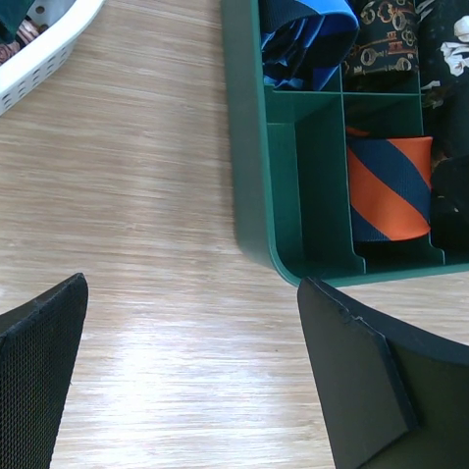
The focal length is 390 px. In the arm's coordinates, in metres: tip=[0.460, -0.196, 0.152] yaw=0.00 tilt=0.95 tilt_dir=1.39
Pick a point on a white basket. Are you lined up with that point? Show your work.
White basket: pixel (29, 68)
Going straight down, the gripper lands at: (152, 271)
Error right in the picture ≈ -0.070 m
Error up in the picture ≈ 0.100 m
Picture right, in the arm's axes = (cos(yaw), sin(yaw)) = (cos(0.00), sin(0.00)) = (1.000, 0.000)
Picture up, in the arm's axes = (-sin(yaw), cos(yaw)) = (0.000, 1.000)
Move = error right × picture right + error up × picture up = -0.070 × (1.000, 0.000) + 0.100 × (0.000, 1.000) = (-0.070, 0.100) m
Target = tip + move = (0.460, -0.196) + (-0.070, 0.100) = (0.390, -0.096) m
Distance to move = √((-0.070)² + 0.100²) = 0.122 m
Lined up (within 0.02 m)? 0.122 ≥ 0.02, so no
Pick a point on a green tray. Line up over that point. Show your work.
Green tray: pixel (286, 134)
Going straight down, the gripper lands at: (152, 271)
Error right in the picture ≈ 0.102 m
Error up in the picture ≈ 0.106 m
Picture right, in the arm's axes = (cos(yaw), sin(yaw)) = (cos(0.00), sin(0.00)) = (1.000, 0.000)
Picture up, in the arm's axes = (-sin(yaw), cos(yaw)) = (0.000, 1.000)
Move = error right × picture right + error up × picture up = 0.102 × (1.000, 0.000) + 0.106 × (0.000, 1.000) = (0.102, 0.106) m
Target = tip + move = (0.460, -0.196) + (0.102, 0.106) = (0.562, -0.090) m
Distance to move = √(0.102² + 0.106²) = 0.147 m
Already lined up (within 0.02 m)? 0.147 ≥ 0.02, so no
